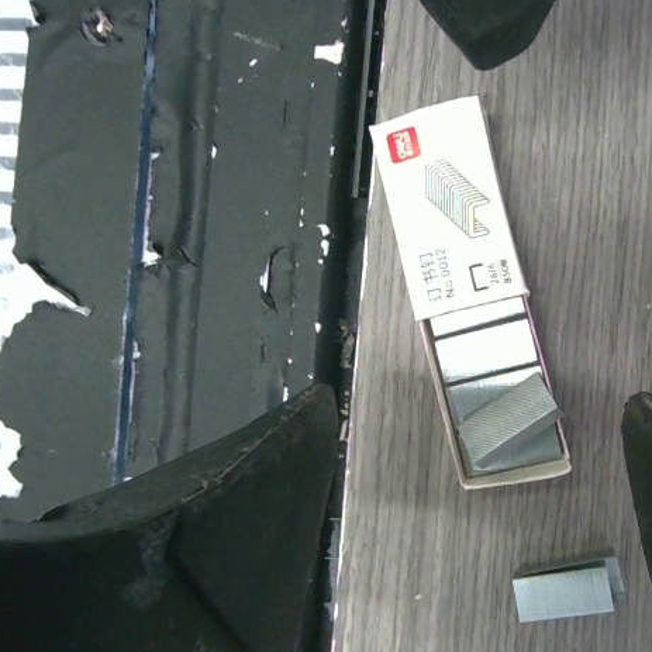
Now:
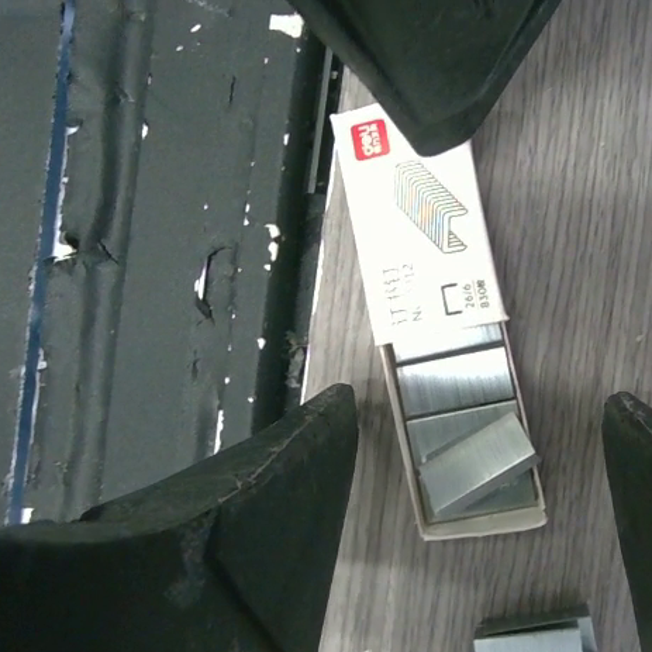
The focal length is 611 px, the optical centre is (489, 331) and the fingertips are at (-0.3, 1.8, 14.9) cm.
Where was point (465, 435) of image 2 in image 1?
[496, 397]
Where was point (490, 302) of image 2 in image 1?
[513, 278]
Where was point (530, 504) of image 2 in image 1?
[557, 457]
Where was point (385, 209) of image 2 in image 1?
[418, 203]
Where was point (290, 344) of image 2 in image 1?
[342, 330]
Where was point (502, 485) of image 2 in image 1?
[530, 437]
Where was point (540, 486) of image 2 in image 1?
[564, 438]
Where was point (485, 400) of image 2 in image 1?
[512, 366]
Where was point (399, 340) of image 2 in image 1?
[435, 315]
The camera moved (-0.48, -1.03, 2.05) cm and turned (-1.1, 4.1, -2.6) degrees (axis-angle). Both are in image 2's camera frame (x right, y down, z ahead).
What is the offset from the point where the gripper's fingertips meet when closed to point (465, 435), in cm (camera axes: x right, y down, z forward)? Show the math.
In image 1: (496, 397)
Lens distortion: small
Without the rotation = (496, 397) rotated by (1.1, -4.1, 2.6) degrees = (450, 385)
Disparity in y = 385 − 435 = -50 px
Pixels from centre = 385 − 331 = 54 px
Depth = (focal length × move down − pixels from centre × move ahead) ÷ disparity = (611 × (-1.03) − 54 × 2.05) ÷ (-50) = (-629.33 − 110.7) ÷ (-50) = -740.03 ÷ (-50) = 14.8 cm
Right of the camera = (x − centre x) × depth ÷ focal length = (465 − 489) × 14.8 ÷ 611 = -0.6 cm
Down from the camera = (y − centre y) × depth ÷ focal length = (435 − 331) × 14.8 ÷ 611 = 2.5 cm
Offset = (right, down, depth) − fingertips = (-0.6, 2.5, 14.8) − (-0.3, 1.8, 14.9) = (-0.3, 0.7, -0.1) cm
Between the fingers? yes
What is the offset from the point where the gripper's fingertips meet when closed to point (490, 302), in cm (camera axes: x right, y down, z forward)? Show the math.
In image 1: (513, 278)
Lens distortion: small
Without the rotation = (513, 278) rotated by (1.1, -4.1, 2.6) degrees = (472, 266)
Disparity in y = 266 − 302 = -36 px
Pixels from centre = 266 − 331 = -65 px
Depth = (focal length × move down − pixels from centre × move ahead) ÷ disparity = (611 × (-1.03) − (-65) × 2.05) ÷ (-36) = (-629.33 − (-133.25)) ÷ (-36) = -496.08 ÷ (-36) = 13.8 cm
Right of the camera = (x − centre x) × depth ÷ focal length = (490 − 489) × 13.8 ÷ 611 = 0.0 cm
Down from the camera = (y − centre y) × depth ÷ focal length = (302 − 331) × 13.8 ÷ 611 = -0.7 cm
Offset = (right, down, depth) − fingertips = (0.0, -0.7, 13.8) − (-0.3, 1.8, 14.9) = (0.3, -2.5, -1.1) cm
Between the fingers? no
